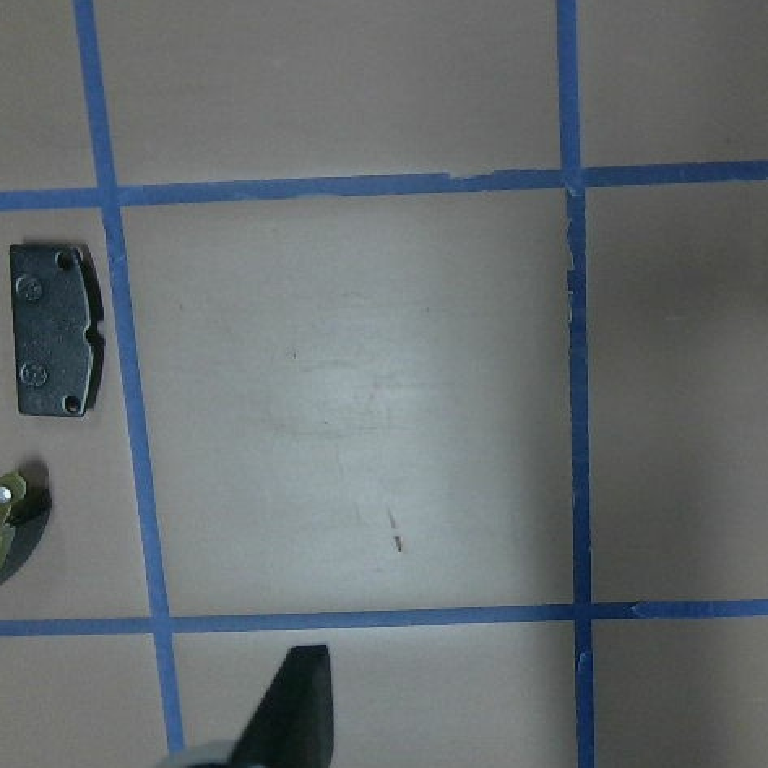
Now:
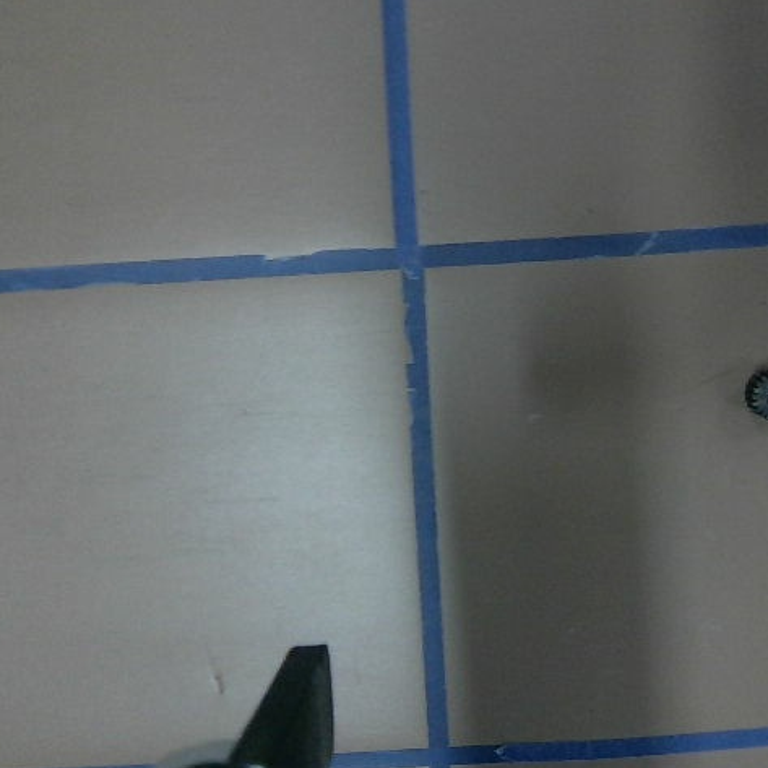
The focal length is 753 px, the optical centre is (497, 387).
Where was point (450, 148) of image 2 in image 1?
[613, 84]
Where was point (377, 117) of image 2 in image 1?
[552, 56]
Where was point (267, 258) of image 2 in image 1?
[451, 176]
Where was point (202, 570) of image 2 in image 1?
[384, 447]
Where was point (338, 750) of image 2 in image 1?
[497, 604]
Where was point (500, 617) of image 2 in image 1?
[637, 492]
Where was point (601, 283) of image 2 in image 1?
[736, 201]
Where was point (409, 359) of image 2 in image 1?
[570, 266]
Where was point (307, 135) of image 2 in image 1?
[492, 71]
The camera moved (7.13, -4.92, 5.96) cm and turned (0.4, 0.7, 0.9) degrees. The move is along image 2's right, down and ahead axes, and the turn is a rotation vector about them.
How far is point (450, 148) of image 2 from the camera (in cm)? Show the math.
Same point in image 1: (613, 84)
Lens distortion: small
Without the rotation = (613, 84) rotated by (-0.4, -0.7, -0.9) degrees = (599, 89)
Shift in x = 599 - 450 = 149 px
Pixels from centre = 599 - 497 = 102 px
Depth = (focal length × move right - pixels from centre × move ahead) / shift = (753 × 7.13 - 102 × 5.96) / 149 = (5368.89 - 607.92) / 149 = 4760.97 / 149 = 32.0 cm
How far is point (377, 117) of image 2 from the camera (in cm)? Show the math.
Same point in image 1: (552, 56)
Lens distortion: small
Without the rotation = (552, 56) rotated by (-0.4, -0.7, -0.9) degrees = (537, 62)
Shift in x = 537 - 377 = 160 px
Pixels from centre = 537 - 497 = 40 px
Depth = (focal length × move right - pixels from centre × move ahead) / shift = (753 × 7.13 - 40 × 5.96) / 160 = (5368.89 - 238.4) / 160 = 5130.49 / 160 = 32.1 cm
